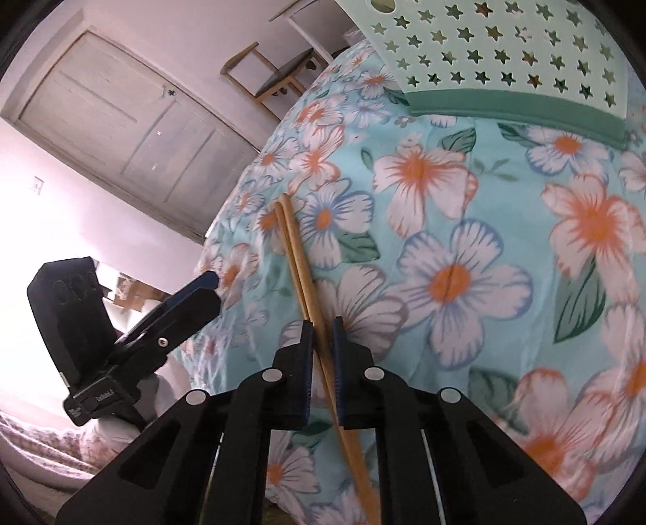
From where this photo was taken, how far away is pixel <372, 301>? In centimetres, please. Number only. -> 11.9
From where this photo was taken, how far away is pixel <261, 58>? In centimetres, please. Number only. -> 120.7
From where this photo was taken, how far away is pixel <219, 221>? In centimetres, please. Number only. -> 28.7
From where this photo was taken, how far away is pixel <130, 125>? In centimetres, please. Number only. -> 107.2
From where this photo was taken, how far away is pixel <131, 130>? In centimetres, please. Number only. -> 109.4
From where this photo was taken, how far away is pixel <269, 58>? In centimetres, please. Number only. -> 124.7
